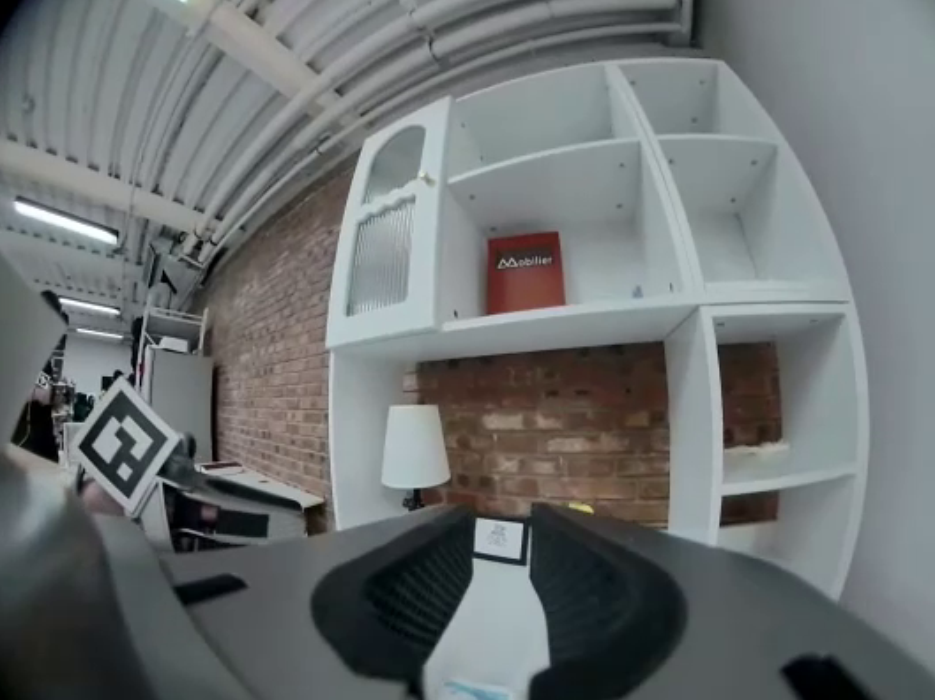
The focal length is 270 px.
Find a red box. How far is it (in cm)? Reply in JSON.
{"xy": [524, 266], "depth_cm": 58.2}
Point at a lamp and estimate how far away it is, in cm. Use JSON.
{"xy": [414, 464], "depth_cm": 52.9}
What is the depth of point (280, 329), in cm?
117.8
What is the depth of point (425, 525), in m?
0.085
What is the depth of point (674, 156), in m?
0.372
